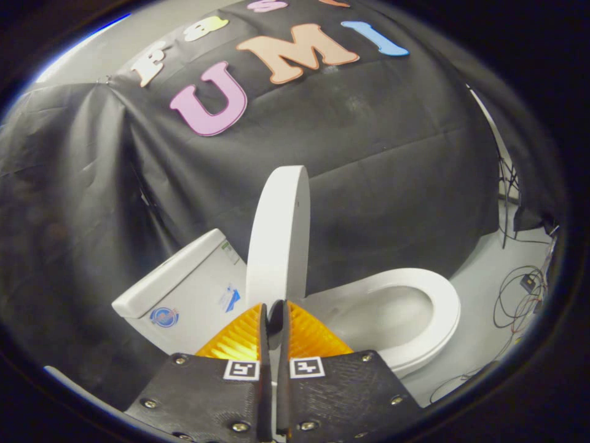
what is distance of the black cloth wall near (380, 184) to the camera
Answer: 62.5 cm.
The surface at (436, 215) further away than the surface at (368, 362)?
Answer: Yes.
distance the surface at (410, 143) and the surface at (133, 168)
Answer: 107.7 cm.
Who is nearer to the camera, the surface at (223, 125) or the surface at (410, 143)?
Answer: The surface at (410, 143).
